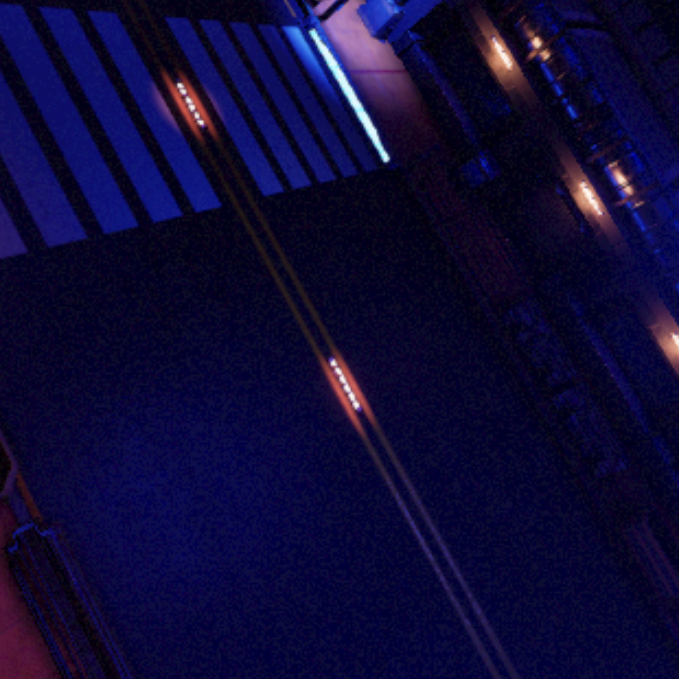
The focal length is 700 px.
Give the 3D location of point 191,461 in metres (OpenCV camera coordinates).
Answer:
(-2.26, 1.76, 10.86)

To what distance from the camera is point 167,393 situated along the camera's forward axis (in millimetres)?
10985

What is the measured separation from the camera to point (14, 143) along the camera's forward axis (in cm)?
1060

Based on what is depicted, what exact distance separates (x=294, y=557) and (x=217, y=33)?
11.5 metres

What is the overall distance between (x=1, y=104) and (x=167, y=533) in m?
7.10

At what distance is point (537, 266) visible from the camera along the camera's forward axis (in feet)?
73.3

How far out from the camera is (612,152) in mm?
19610

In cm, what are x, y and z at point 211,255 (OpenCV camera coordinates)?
(-238, -161, 1276)

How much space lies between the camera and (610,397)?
2192 cm

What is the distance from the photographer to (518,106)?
2040 cm

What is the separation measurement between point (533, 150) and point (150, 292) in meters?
14.1

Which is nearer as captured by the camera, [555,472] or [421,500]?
[421,500]

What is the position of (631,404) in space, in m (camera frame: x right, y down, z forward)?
(8.77, 1.79, 21.74)

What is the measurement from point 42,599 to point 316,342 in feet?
23.0

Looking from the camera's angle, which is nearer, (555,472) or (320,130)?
(320,130)

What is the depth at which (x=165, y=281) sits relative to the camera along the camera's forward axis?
38.6 feet

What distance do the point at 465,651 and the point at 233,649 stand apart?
5.22 m

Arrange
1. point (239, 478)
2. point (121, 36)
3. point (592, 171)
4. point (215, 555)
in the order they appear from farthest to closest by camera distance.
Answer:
point (592, 171) > point (121, 36) > point (239, 478) > point (215, 555)

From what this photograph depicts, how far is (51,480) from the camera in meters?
9.23

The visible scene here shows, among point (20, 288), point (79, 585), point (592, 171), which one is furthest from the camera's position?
point (592, 171)

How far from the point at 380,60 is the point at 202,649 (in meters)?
17.0

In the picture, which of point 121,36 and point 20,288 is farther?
point 121,36

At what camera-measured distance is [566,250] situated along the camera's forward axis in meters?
21.7
